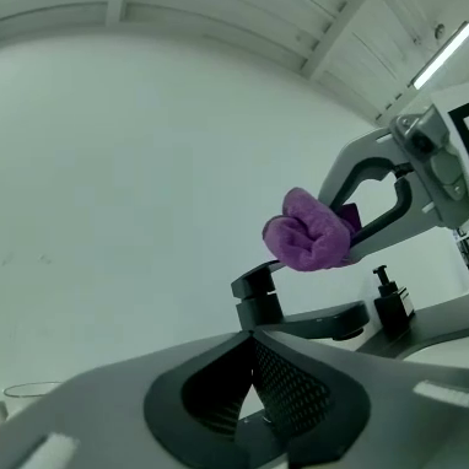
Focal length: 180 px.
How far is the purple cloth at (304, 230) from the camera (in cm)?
14.1
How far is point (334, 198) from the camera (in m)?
0.16
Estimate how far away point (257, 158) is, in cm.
44.4
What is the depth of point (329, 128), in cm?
86.6
